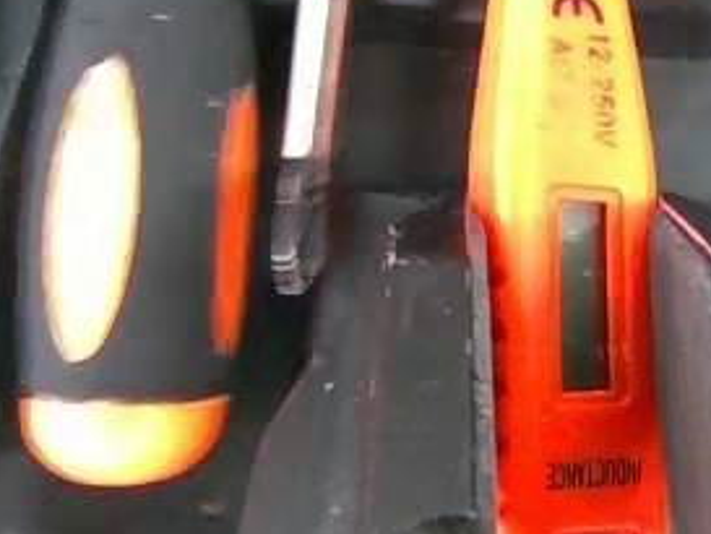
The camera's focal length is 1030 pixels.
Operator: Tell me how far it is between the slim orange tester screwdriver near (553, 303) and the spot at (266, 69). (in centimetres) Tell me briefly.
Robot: Best guess: 4.7 centimeters.
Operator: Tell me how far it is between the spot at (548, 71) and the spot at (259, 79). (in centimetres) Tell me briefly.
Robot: Best guess: 3.8 centimeters.
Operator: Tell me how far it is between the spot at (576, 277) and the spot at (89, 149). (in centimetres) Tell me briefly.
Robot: Best guess: 5.5 centimeters.
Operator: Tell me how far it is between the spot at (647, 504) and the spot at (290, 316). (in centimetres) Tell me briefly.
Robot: Best guess: 4.9 centimeters.
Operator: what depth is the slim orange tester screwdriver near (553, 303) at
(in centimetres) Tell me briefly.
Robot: About 8.9 centimeters.
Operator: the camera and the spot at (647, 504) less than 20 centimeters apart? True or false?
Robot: True
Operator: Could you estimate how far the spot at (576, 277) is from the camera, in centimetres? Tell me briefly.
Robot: 9.0 centimeters, roughly.
